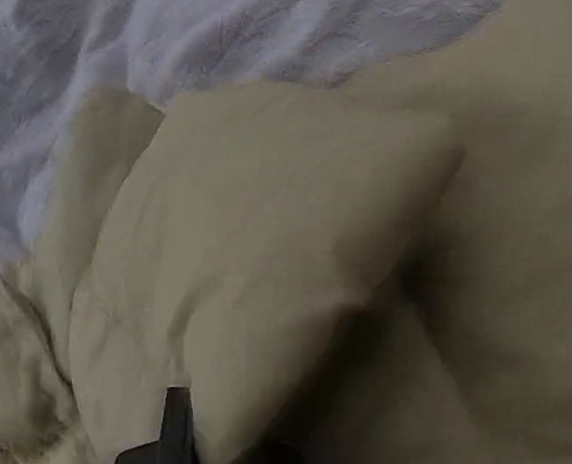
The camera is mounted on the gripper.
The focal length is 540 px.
The spot at pixel [289, 67] appears at a camera distance of 10.5 in.
The range from the camera to the spot at pixel [405, 193] is 4.5 in.
The spot at pixel [44, 67] lies at roughly 17.7 in from the camera.
The vector from the spot at pixel [289, 67] to the spot at pixel [17, 408] has a length of 9.4 in.
The actual distance between the spot at pixel [124, 112] and the spot at pixel [44, 67] is close to 10.5 in.
Looking through the camera, the spot at pixel [8, 120] is about 18.0 in away.
